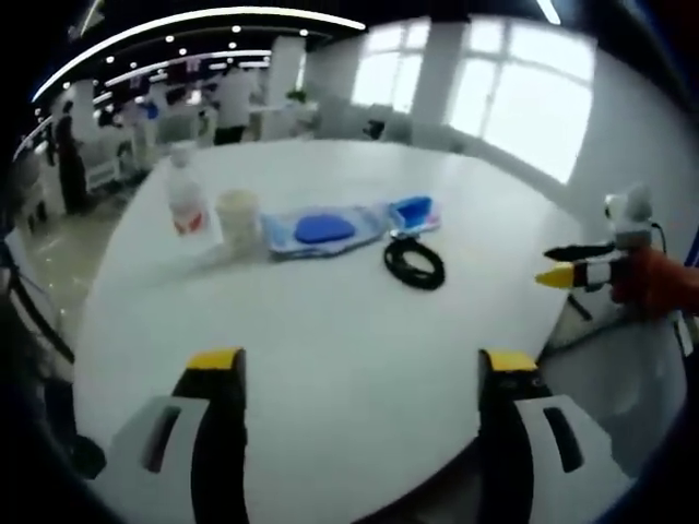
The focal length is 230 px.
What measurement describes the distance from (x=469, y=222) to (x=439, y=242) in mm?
189

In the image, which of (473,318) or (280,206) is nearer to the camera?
(473,318)

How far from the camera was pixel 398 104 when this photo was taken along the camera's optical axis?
2.959 m

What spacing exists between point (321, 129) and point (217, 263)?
2.490m

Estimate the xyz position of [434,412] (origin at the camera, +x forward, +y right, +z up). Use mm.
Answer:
(190, 77, -158)

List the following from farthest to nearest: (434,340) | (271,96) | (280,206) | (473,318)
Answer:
(271,96) → (280,206) → (473,318) → (434,340)

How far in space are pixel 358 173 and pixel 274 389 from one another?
2.169 ft

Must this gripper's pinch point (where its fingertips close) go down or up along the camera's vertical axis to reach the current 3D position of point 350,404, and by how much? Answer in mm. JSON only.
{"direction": "down", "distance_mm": 89}

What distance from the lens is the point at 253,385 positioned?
184 mm

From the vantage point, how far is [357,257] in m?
0.369

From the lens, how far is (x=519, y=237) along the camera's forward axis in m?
0.576

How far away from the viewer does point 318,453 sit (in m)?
0.145

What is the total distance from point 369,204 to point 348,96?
3983 mm

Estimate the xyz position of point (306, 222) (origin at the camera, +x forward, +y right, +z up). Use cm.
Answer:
(39.7, -9.1, 6.3)

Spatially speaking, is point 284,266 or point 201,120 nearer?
point 284,266

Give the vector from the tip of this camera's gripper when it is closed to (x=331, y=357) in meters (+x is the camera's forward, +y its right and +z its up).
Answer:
(0.103, -0.026, -0.054)

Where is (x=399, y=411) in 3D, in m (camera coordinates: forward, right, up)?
(0.189, 0.040, -0.150)

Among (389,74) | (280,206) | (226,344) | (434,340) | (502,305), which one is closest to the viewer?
(226,344)

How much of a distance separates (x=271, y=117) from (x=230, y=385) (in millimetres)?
3158

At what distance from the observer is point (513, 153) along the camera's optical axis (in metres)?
1.883

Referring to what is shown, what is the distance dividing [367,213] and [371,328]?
25.2 cm

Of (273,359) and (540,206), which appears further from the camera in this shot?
(540,206)

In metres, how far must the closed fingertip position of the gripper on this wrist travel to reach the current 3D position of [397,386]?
0.127

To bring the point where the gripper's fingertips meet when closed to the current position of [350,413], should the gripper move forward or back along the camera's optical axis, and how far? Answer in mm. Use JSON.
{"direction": "forward", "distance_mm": 58}

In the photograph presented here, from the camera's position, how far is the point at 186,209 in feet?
0.734

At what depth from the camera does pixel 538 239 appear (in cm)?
60.5

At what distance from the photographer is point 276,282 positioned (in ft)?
0.975
